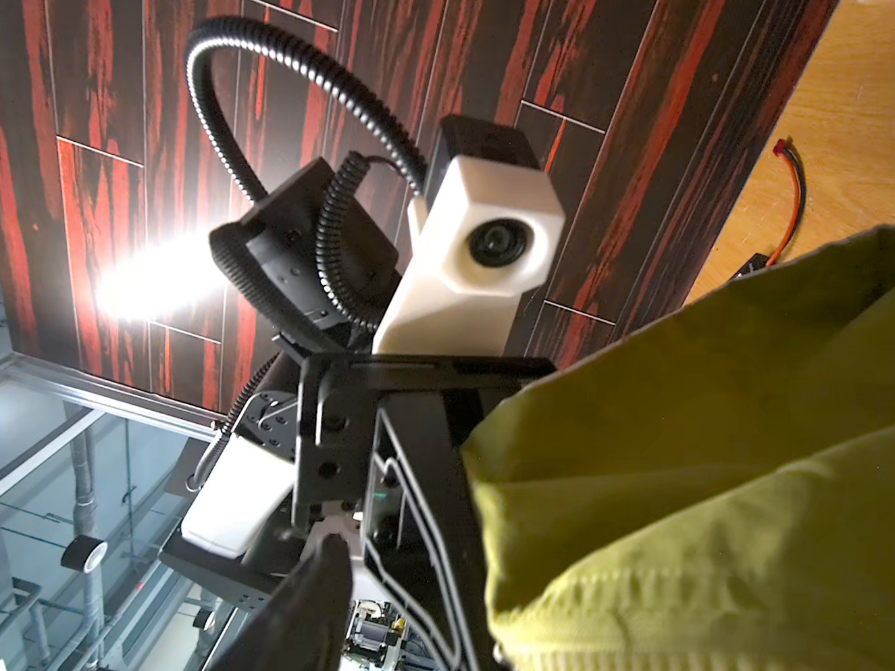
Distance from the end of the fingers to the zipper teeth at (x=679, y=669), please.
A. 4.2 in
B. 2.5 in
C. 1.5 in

C. 1.5 in

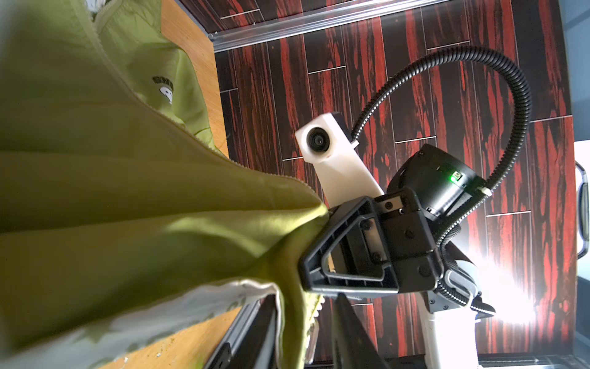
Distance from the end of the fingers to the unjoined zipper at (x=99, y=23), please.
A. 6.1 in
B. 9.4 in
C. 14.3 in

C. 14.3 in

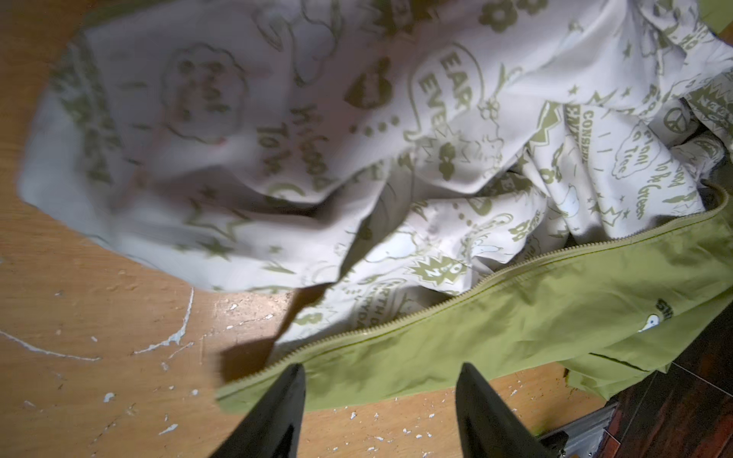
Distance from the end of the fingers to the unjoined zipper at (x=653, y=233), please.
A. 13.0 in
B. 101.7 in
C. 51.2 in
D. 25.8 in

A. 13.0 in

